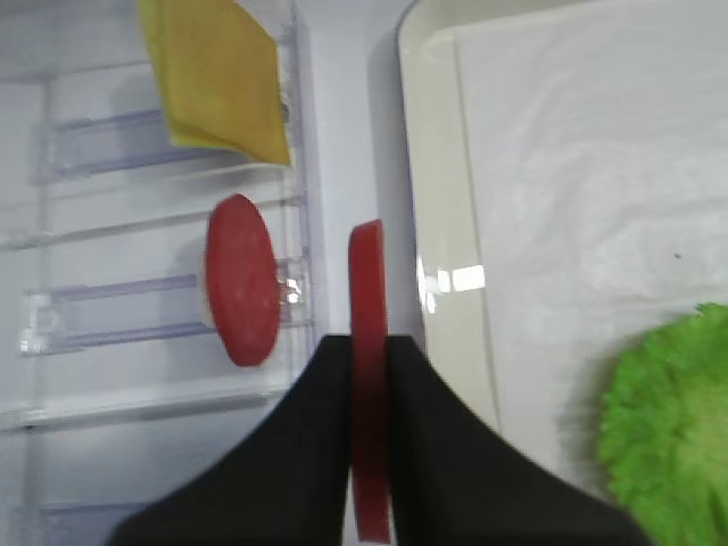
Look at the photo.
Figure out whether the tray seen at (438, 228) or the red tomato slice seen at (366, 273) is nearer the camera. Use a full sentence.
The nearer to the camera, of the red tomato slice seen at (366, 273) and the tray seen at (438, 228), is the red tomato slice.
Depth estimate for the yellow cheese seen at (223, 81), please. Use a full sentence.
From where the picture was taken, the yellow cheese seen at (223, 81) is about 27.3 cm away.
Which is nearer to the camera, would you say: point (287, 129) or point (626, 271)? Use a full sentence.
Comparing how far point (287, 129) and point (626, 271) are from the camera, the nearer is point (626, 271).
Depth reading at point (514, 320)? Use a full sentence.
Along the camera's viewing axis, point (514, 320) is 28.9 cm out.
ok so point (319, 466) and point (638, 358), which one is further away from the camera in this shot
Use a full sentence.
Between point (638, 358) and point (319, 466), the one that lies farther from the camera is point (638, 358).
How far is point (589, 188) located from point (626, 271)? Tell me briefly.
Straight-line distance, point (589, 188) to point (626, 271): 4.7 cm.
What's the z-distance of point (256, 327) from the camera? Use a full sentence.
The estimated depth of point (256, 327) from the camera is 26.6 cm.
Point (589, 188) is how far from the camera? Use a full sentence.
The estimated depth of point (589, 188) from the camera is 29.4 cm.
